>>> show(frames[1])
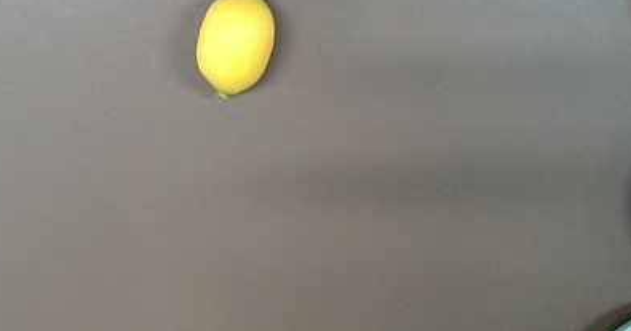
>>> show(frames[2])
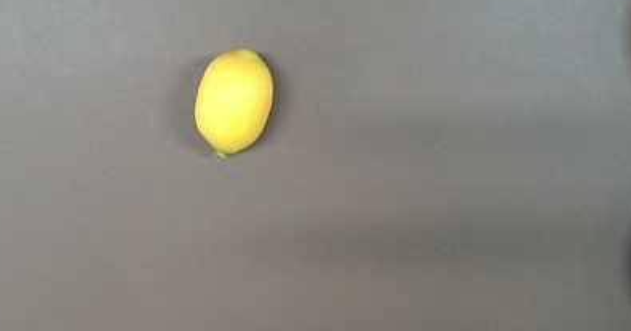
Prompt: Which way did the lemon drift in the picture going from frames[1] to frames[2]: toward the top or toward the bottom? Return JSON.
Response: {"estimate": "toward the bottom"}

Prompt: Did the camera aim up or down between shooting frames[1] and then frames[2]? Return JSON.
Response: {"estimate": "up"}

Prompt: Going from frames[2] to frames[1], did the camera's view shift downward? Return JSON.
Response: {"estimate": "yes"}

